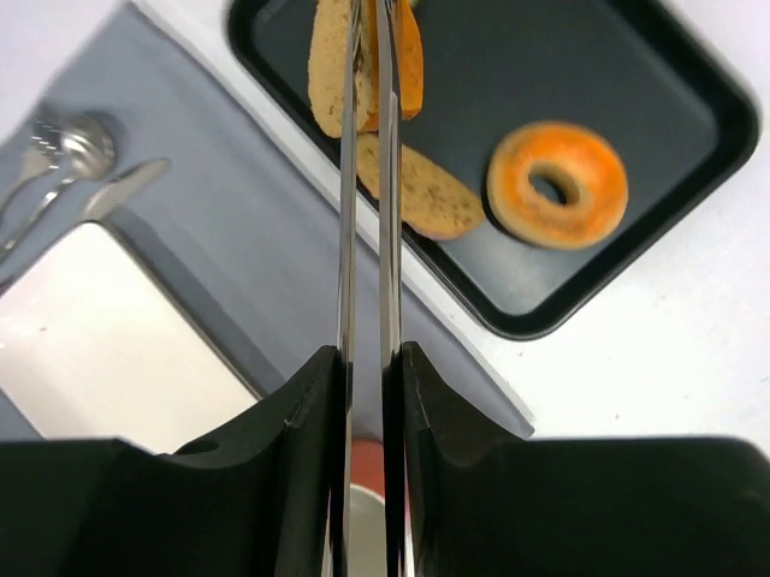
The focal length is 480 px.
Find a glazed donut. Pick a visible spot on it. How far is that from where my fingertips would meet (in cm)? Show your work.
Where the fingertips would meet: at (370, 353), depth ≈ 14.9 cm
Glazed donut: at (562, 153), depth ≈ 31.7 cm
Forward = object depth − fingertip depth = 31.7 − 14.9 = 16.8 cm
Right of the fingertips ≈ 12.2 cm
Down from the fingertips ≈ -11.2 cm
Distance = √(forward² + right² + down²) = √(16.8² + 12.2² + (-11.2)²) = 23.6 cm
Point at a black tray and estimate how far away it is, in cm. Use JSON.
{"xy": [610, 66], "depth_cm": 34.7}
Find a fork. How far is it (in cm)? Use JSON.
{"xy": [43, 153], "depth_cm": 38.2}
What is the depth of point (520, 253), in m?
0.36
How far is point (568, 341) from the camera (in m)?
0.36
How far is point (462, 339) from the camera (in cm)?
36.6
